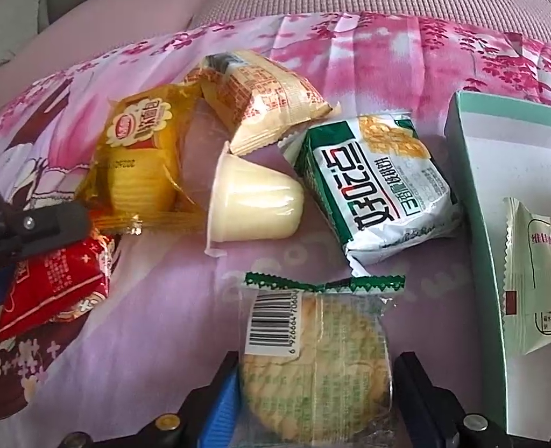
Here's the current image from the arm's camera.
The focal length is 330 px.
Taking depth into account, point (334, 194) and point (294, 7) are 31 cm apart.
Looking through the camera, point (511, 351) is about 9 cm away.
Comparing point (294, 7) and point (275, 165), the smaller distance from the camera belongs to point (275, 165).
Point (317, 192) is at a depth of 13 cm.
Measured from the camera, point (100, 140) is 15 cm away.
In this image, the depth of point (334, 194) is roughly 13 cm.
